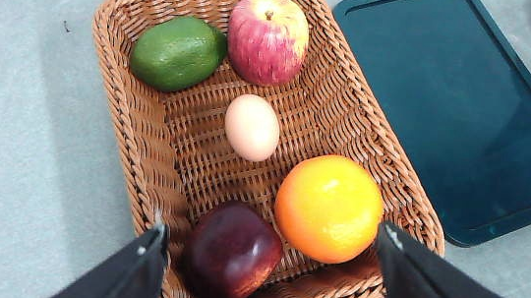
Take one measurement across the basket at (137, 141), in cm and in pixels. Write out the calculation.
Physical span ≈ 19.6 cm
Edges: (127, 186), (388, 125)
Span in pixels = √((388 − 127)² + (186 − 125)²) = 268 px
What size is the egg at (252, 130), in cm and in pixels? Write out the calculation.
Physical span ≈ 5.5 cm
Edges: (252, 94), (252, 161)
Span in pixels = 161 − 94 = 67 px
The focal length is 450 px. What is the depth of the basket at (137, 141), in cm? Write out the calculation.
Distance from the camera = focal length × physical span / span in pixels = 450 × 19.6 / 268 = 32.9 cm
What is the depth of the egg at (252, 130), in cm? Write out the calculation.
Distance from the camera = focal length × physical span / span in pixels = 450 × 5.5 / 67 = 36.9 cm
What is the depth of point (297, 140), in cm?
39.5
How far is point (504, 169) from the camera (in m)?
0.401
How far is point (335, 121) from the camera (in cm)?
38.0
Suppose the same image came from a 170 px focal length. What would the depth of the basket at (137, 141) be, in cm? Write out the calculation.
Distance from the camera = focal length × physical span / span in pixels = 170 × 19.6 / 268 = 12.4 cm
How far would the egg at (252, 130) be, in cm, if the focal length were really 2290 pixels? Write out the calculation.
Distance from the camera = focal length × physical span / span in pixels = 2290 × 5.5 / 67 = 188.0 cm
